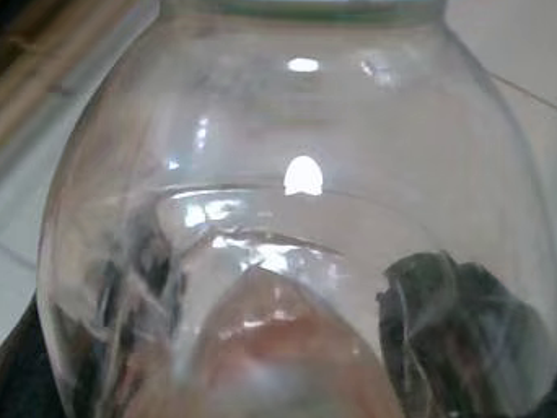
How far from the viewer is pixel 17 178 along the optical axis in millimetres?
707

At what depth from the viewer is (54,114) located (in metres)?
0.743

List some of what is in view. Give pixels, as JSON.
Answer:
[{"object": "clear plastic bottle", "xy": [300, 322]}]

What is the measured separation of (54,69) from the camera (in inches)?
30.13

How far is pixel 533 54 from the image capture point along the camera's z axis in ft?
3.063
